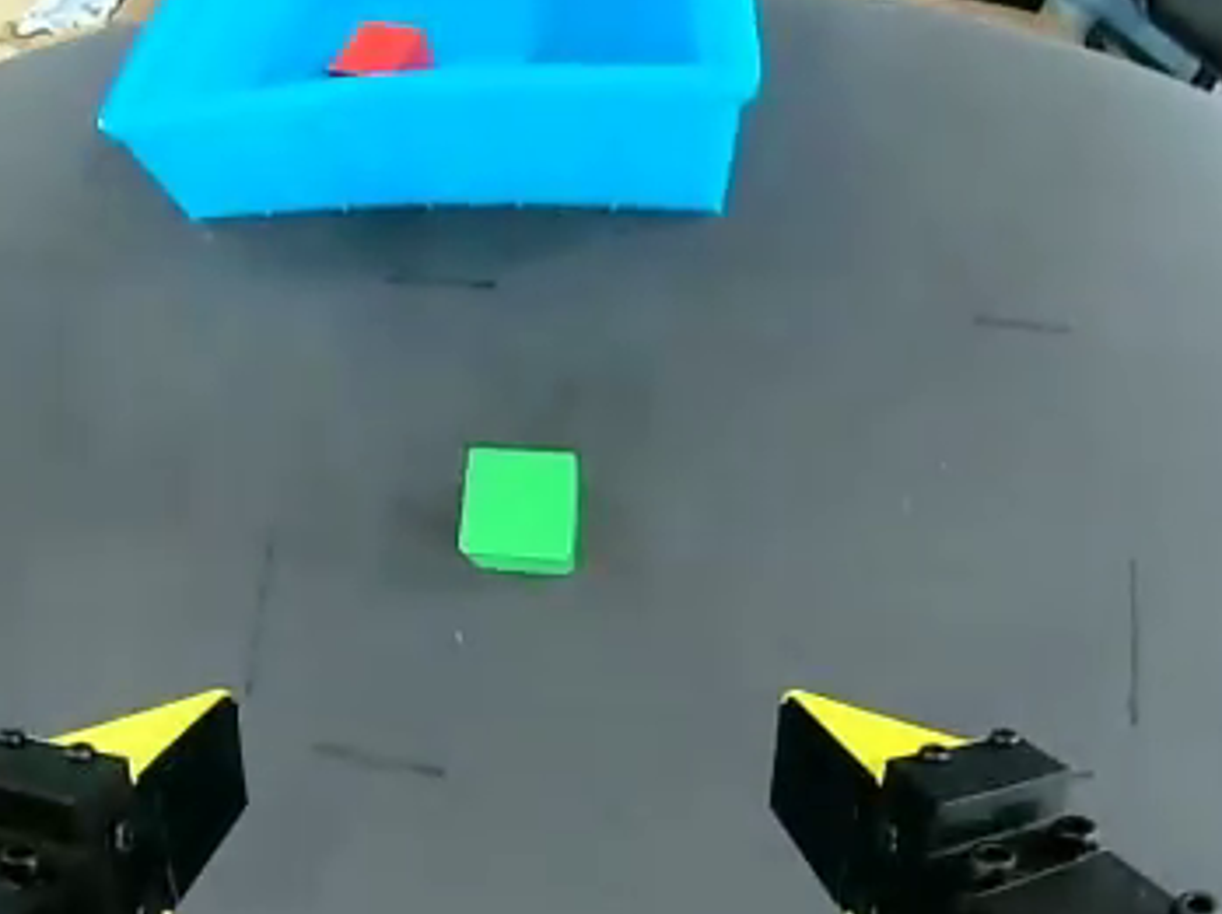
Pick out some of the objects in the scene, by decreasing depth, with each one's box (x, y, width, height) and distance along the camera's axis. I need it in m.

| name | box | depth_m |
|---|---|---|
| red block | [329, 21, 102, 56] | 0.256 |
| green cube | [459, 445, 122, 129] | 0.193 |

